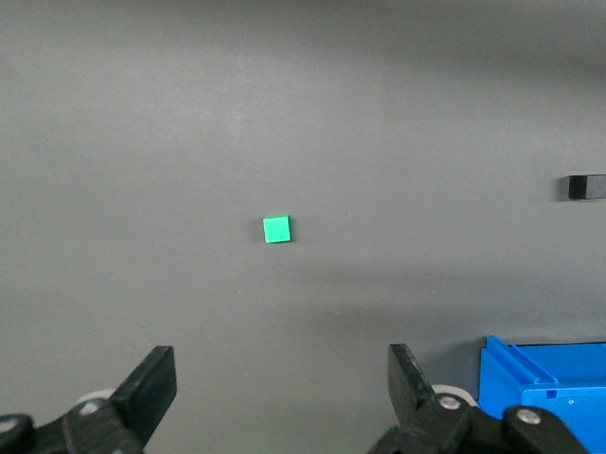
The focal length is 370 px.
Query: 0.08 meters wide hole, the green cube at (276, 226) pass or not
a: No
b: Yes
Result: b: Yes
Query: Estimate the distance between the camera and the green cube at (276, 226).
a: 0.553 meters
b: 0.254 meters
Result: a: 0.553 meters
